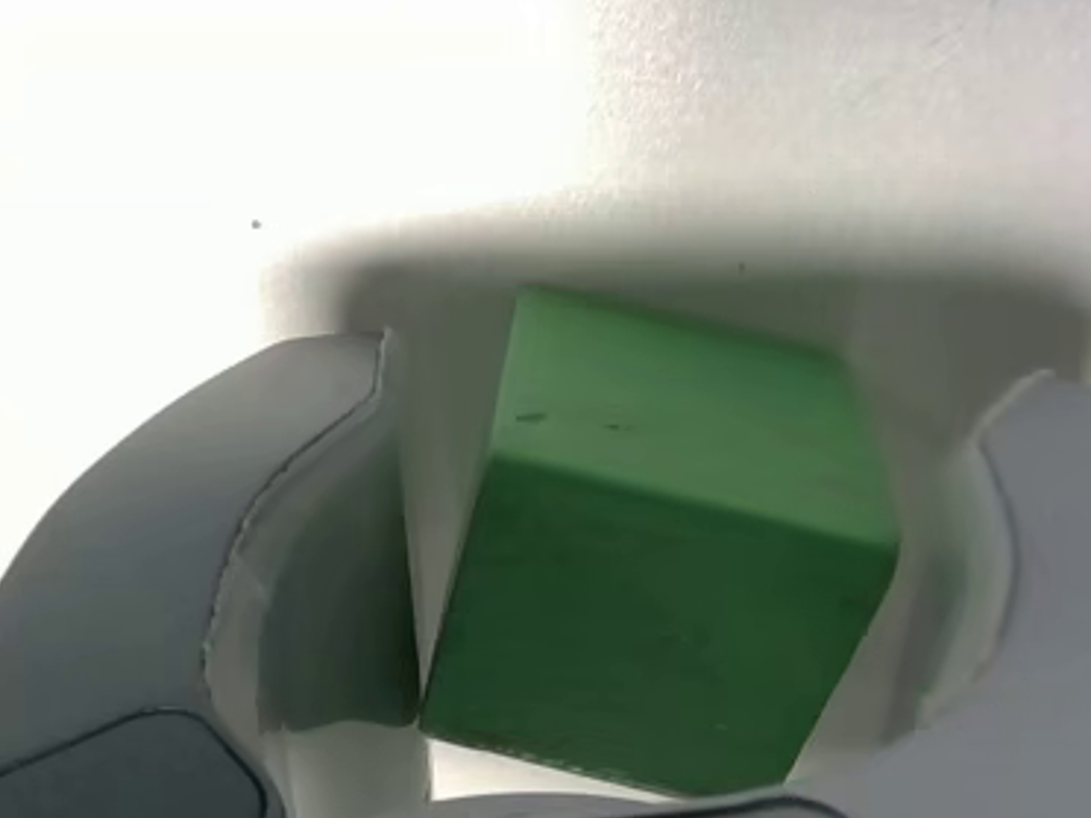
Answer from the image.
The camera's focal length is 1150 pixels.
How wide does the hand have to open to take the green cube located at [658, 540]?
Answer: 3.9 centimetres.
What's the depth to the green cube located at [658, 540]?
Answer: 10.7 centimetres.
